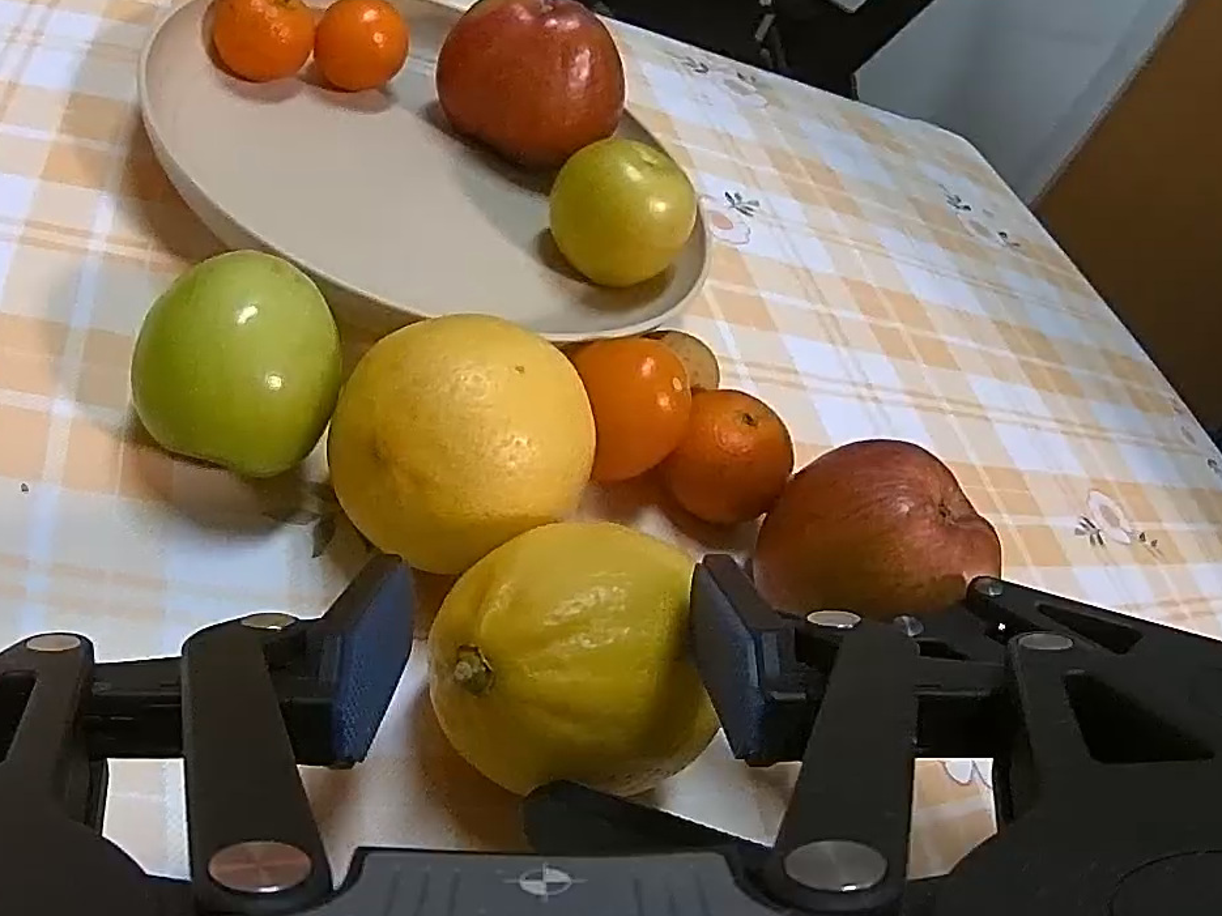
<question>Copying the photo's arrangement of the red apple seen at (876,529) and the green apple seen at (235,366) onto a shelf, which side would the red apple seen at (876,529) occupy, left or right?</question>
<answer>right</answer>
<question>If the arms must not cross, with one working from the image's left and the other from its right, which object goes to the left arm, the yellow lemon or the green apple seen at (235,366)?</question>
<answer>the green apple</answer>
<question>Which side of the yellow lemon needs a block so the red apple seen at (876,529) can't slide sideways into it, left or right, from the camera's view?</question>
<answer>right</answer>
